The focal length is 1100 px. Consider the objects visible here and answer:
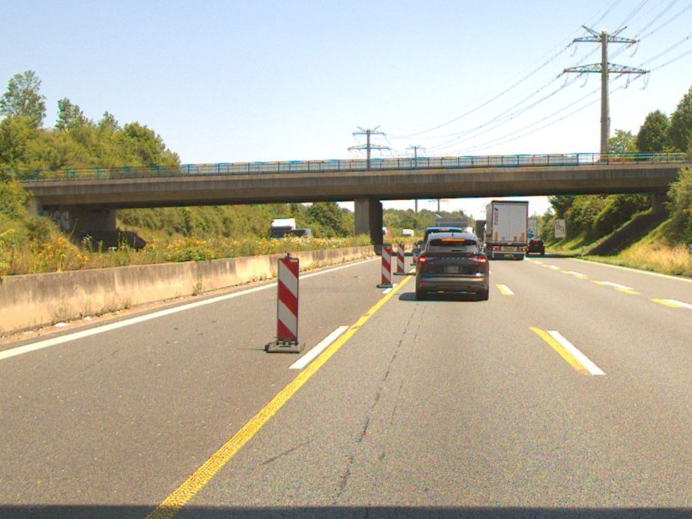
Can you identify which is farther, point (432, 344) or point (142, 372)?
point (432, 344)

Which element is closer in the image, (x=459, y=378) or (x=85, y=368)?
(x=459, y=378)

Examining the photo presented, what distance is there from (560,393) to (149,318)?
11.1 meters

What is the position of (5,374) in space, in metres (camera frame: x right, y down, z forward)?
(-3.61, 1.17, 12.26)

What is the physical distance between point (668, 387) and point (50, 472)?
6.42 meters

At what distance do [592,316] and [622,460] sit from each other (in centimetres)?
1400

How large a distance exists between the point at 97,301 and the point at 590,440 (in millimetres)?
14042

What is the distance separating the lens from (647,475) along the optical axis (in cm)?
704

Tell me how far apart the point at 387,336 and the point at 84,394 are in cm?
692

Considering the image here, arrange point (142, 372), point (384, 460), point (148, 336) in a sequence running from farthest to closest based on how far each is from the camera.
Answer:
point (148, 336), point (142, 372), point (384, 460)

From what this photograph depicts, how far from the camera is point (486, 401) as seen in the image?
33.7 ft

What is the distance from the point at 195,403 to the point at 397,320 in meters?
10.2

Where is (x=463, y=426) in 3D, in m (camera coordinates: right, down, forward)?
(0.95, 1.29, 8.88)

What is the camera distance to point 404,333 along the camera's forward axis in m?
17.9

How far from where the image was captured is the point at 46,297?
18426 millimetres

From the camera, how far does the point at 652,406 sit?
9950mm

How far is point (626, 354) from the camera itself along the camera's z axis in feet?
47.1

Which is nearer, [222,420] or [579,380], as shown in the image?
[222,420]

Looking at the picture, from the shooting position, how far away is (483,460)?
24.7 feet

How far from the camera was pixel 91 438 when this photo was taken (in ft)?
28.3

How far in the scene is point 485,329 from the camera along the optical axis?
18.1m

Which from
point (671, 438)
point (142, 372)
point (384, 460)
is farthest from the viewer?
point (142, 372)

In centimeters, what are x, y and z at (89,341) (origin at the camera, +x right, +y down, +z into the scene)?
(-356, 109, 1595)
